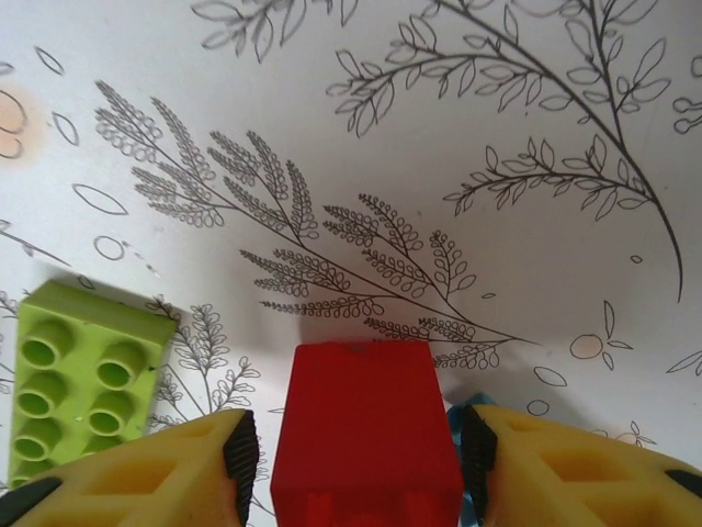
depth of the surface at (74,345)
Tell me briefly.
Roughly 96 millimeters from the viewpoint.
how far away is the surface at (601,181) from the camera in this shot
Tell me briefly.
Around 89 millimeters.
In three-dimensional space, how far apart are the surface at (312,135) and the surface at (491,480)? Tell me briefly.
Just about 73 millimeters.
I'd like the distance from the camera to the surface at (312,135). Answer in a sentence.
The depth is 85 millimeters.
